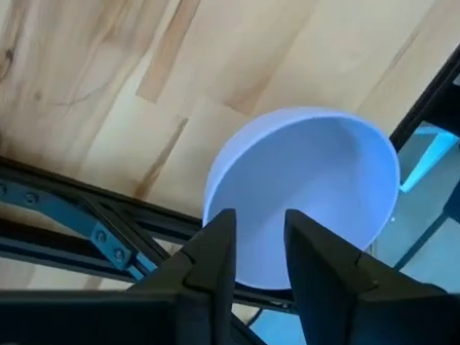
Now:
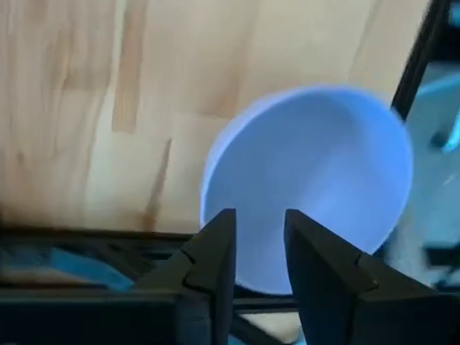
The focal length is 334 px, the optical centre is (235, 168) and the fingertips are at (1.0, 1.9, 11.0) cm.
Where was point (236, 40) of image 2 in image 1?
[278, 48]
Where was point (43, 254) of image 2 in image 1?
[35, 195]
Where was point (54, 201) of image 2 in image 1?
[57, 147]
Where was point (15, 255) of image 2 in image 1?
[6, 190]
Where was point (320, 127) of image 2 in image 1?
[328, 148]
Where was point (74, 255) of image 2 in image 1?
[66, 204]
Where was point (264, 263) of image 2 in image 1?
[250, 259]
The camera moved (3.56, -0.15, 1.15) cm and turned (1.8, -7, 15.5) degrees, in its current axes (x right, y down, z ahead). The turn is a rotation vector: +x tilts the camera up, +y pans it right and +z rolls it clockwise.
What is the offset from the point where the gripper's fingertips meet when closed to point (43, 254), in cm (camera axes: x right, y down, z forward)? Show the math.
Same point in image 1: (35, 195)
Lens distortion: small
With the camera's turn undone = (35, 195) rotated by (-1.8, 7, -15.5) degrees = (100, 248)
Disparity in x = 100 - 43 = 57 px
Pixels from centre = 100 - 235 = -135 px
Depth = (focal length * move right - pixels from centre * move ahead) / disparity = (334 * 3.56 - (-135) * 1.15) / 57 = (1189.04 - (-155.25)) / 57 = 1344.29 / 57 = 23.6 cm
Right of the camera ~ -13.8 cm
Down from the camera ~ 6.1 cm
Offset = (right, down, depth) - fingertips = (-13.8, 6.1, 23.6) - (1.0, 1.9, 11.0) = (-14.8, 4.2, 12.6) cm
Between the fingers? no
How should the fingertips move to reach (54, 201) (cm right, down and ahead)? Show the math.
Same point in image 1: (57, 147)
Lens distortion: small
With the camera's turn undone = (57, 147) rotated by (-1.8, 7, -15.5) degrees = (108, 199)
Disparity in x = 108 - 54 = 54 px
Pixels from centre = 108 - 235 = -127 px
Depth = (focal length * move right - pixels from centre * move ahead) / disparity = (334 * 3.56 - (-127) * 1.15) / 54 = (1189.04 - (-146.05)) / 54 = 1335.09 / 54 = 24.7 cm
Right of the camera = (x - centre x) * depth / focal length = (54 - 235) * 24.7 / 334 = -13.4 cm
Down from the camera = (y - centre y) * depth / focal length = (201 - 168) * 24.7 / 334 = 2.4 cm
Offset = (right, down, depth) - fingertips = (-13.4, 2.4, 24.7) - (1.0, 1.9, 11.0) = (-14.4, 0.5, 13.7) cm
Between the fingers? no
